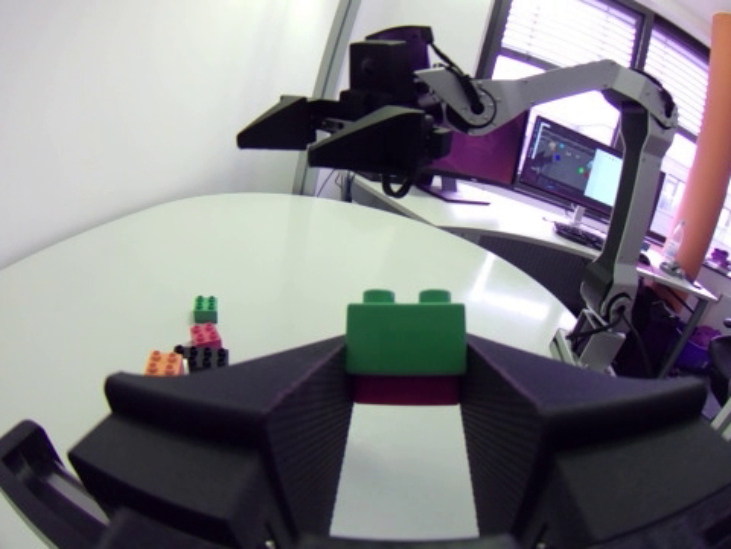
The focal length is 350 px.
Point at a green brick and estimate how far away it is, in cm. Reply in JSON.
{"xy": [405, 336], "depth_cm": 9.1}
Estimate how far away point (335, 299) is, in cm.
51.9
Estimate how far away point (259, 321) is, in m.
0.417
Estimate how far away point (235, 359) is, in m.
0.340
